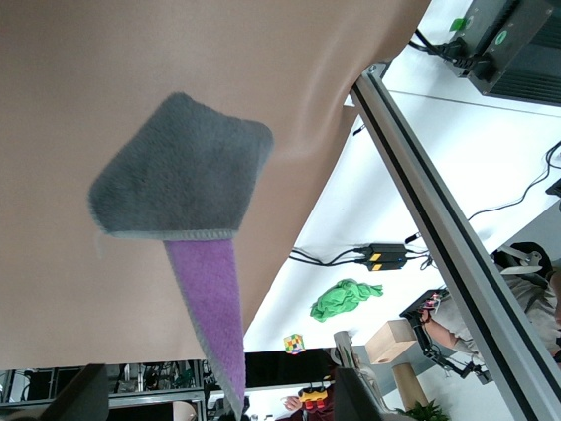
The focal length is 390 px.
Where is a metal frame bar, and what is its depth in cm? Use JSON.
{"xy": [524, 371], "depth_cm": 33.4}
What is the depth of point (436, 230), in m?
0.438
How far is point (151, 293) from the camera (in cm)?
106.1
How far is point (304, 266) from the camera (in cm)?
107.0
